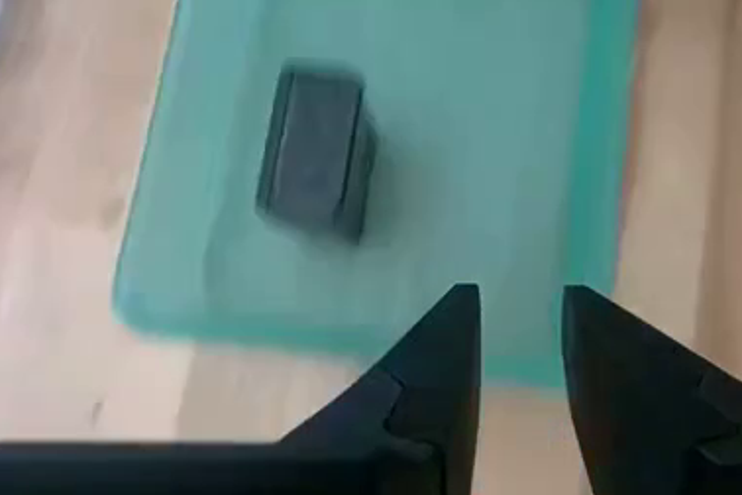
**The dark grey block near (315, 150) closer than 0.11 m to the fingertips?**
no

